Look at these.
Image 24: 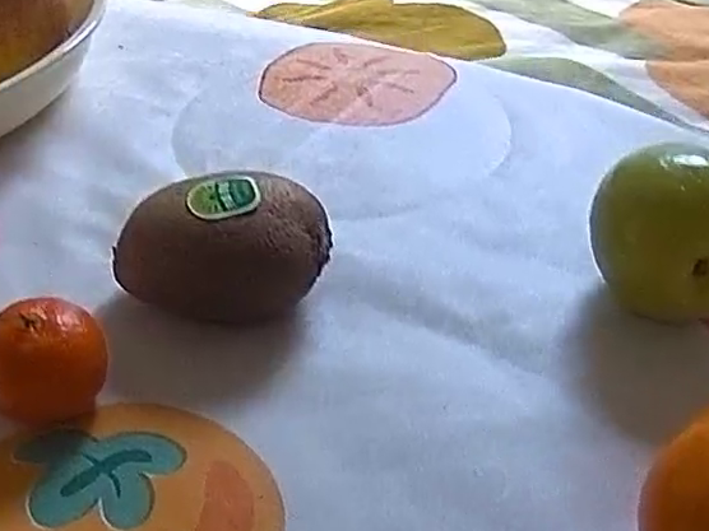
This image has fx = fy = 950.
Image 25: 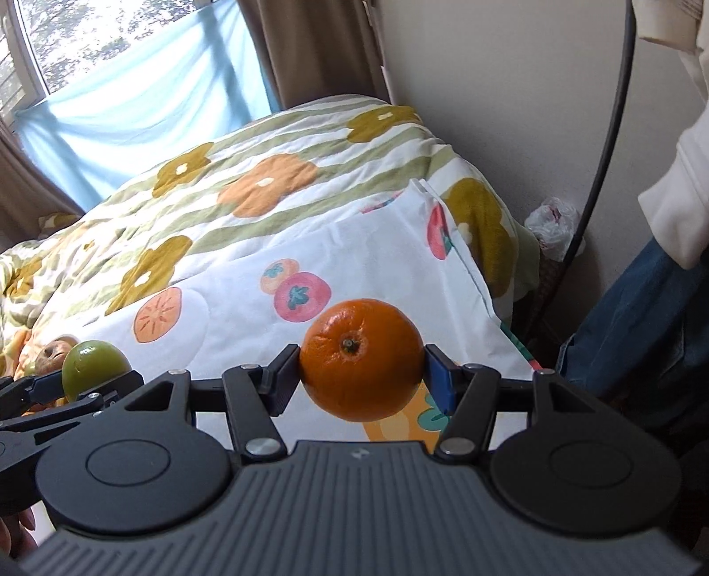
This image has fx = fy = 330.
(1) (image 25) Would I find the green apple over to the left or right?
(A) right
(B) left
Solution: B
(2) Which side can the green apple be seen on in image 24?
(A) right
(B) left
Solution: A
